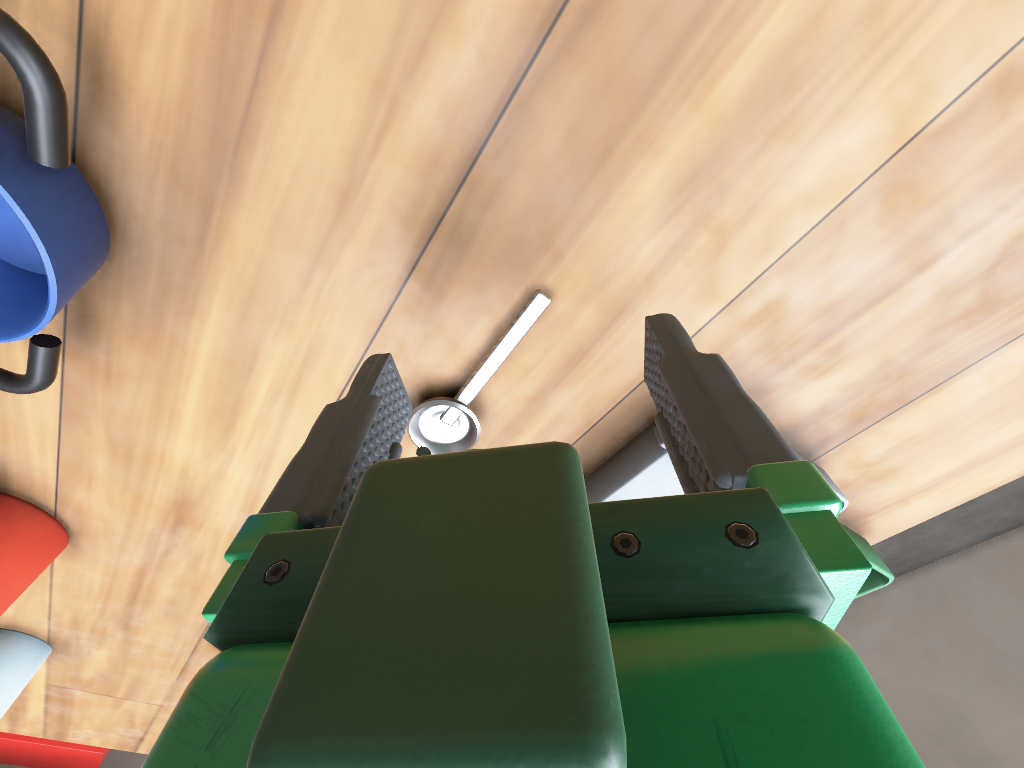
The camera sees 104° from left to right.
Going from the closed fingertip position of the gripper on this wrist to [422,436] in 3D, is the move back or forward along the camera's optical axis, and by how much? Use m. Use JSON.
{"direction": "forward", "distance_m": 0.090}

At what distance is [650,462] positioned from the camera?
234 millimetres

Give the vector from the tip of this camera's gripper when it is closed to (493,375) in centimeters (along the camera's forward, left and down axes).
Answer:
(7.6, 1.4, 0.2)

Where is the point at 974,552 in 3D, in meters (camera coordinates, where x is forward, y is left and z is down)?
(1.664, -1.902, 0.693)

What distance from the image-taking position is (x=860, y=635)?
6.007 ft

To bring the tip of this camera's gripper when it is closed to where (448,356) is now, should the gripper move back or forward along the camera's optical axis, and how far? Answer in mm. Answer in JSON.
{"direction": "forward", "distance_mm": 69}

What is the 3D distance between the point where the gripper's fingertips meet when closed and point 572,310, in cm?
6.6

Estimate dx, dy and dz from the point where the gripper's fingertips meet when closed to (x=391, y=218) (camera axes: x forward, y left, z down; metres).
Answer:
(0.026, 0.058, -0.068)

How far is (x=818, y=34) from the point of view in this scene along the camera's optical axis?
145 mm

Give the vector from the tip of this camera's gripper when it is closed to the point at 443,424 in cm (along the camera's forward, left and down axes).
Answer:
(8.9, 4.5, 3.2)

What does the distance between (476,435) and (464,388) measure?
3.1 centimetres

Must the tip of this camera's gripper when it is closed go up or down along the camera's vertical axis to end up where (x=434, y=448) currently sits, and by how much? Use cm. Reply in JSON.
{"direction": "down", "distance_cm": 4.7}

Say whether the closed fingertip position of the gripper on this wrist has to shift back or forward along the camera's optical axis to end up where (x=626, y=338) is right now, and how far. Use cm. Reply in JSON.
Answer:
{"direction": "forward", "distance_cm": 6.1}

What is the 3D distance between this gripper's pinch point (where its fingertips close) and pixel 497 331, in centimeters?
6.4

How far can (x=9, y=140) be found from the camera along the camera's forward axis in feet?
0.48

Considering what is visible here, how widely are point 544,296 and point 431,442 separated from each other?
11.5cm

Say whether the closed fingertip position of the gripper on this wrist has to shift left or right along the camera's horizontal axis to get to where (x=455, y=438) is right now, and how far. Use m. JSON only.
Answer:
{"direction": "left", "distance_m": 0.038}

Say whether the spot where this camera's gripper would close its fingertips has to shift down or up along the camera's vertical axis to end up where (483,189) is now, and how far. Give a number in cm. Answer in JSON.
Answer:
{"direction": "up", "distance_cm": 7.8}

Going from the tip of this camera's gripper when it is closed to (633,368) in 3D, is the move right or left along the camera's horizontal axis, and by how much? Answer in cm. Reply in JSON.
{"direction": "right", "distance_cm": 6.6}
